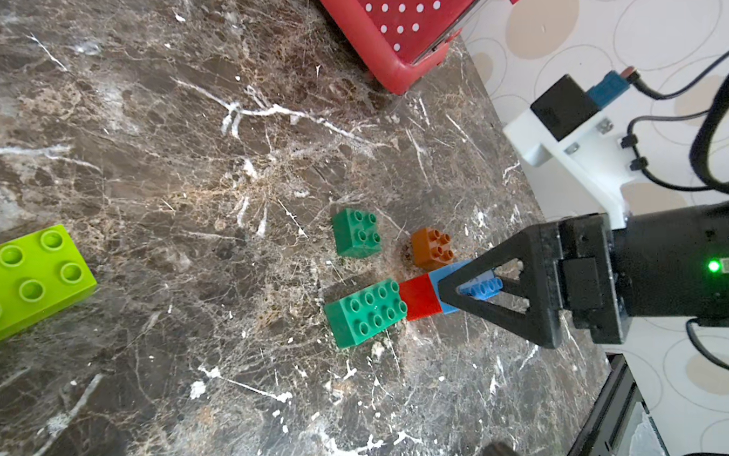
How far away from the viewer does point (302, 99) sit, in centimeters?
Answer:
33.5 cm
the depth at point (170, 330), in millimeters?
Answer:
182 mm
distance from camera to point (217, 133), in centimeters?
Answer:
25.4 cm
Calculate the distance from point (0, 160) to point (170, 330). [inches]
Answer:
4.6 in
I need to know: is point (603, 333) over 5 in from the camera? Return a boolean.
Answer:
true
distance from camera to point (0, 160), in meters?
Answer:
0.153 m
